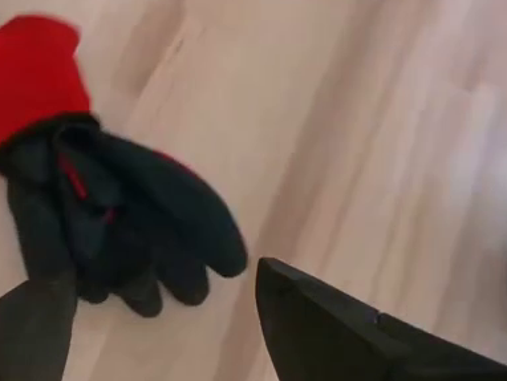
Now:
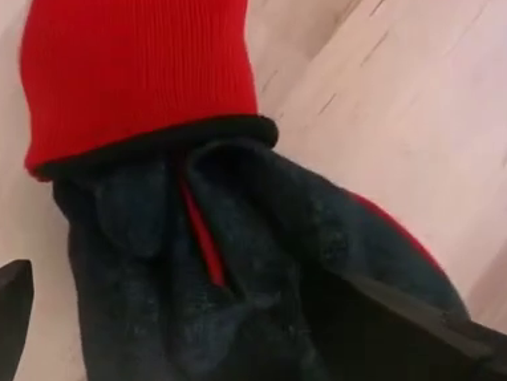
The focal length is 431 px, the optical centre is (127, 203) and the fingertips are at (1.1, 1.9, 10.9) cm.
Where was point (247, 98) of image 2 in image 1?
[80, 101]
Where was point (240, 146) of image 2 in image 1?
[80, 127]
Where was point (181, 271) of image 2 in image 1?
[65, 196]
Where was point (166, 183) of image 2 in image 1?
[46, 148]
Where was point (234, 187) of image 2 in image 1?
[86, 151]
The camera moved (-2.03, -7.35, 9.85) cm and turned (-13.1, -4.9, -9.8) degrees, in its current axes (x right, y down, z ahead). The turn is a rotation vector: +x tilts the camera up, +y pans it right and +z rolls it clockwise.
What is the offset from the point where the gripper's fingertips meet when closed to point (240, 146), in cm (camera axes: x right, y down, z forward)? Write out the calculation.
Match in image 1: (80, 127)
Lens distortion: small
Without the rotation = (80, 127) rotated by (13.1, 4.9, 9.8) degrees = (138, 16)
Disparity in y = 16 − 146 = -130 px
Pixels from centre = 16 − 203 = -187 px
Depth = (focal length × move down − pixels from centre × move ahead) / disparity = (431 × (-7.35) − (-187) × 9.85) / (-130) = (-3167.85 − (-1841.95)) / (-130) = -1325.9 / (-130) = 10.2 cm
Right of the camera = (x − centre x) × depth / focal length = (240 − 127) × 10.2 / 431 = 2.7 cm
Down from the camera = (y − centre y) × depth / focal length = (146 − 203) × 10.2 / 431 = -1.3 cm
Offset = (right, down, depth) − fingertips = (2.7, -1.3, 10.2) − (1.1, 1.9, 10.9) = (1.6, -3.2, -0.7) cm
Between the fingers? no
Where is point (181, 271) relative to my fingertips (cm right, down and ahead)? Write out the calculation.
Match in image 1: (65, 196)
Lens distortion: small
Without the rotation = (65, 196) rotated by (13.1, 4.9, 9.8) degrees = (112, 89)
Disparity in y = 89 − 271 = -182 px
Pixels from centre = 89 − 203 = -114 px
Depth = (focal length × move down − pixels from centre × move ahead) / disparity = (431 × (-7.35) − (-114) × 9.85) / (-182) = (-3167.85 − (-1122.9)) / (-182) = -2044.95 / (-182) = 11.2 cm
Right of the camera = (x − centre x) × depth / focal length = (181 − 127) × 11.2 / 431 = 1.4 cm
Down from the camera = (y − centre y) × depth / focal length = (271 − 203) × 11.2 / 431 = 1.8 cm
Offset = (right, down, depth) − fingertips = (1.4, 1.8, 11.2) − (1.1, 1.9, 10.9) = (0.3, -0.1, 0.3) cm
Between the fingers? yes
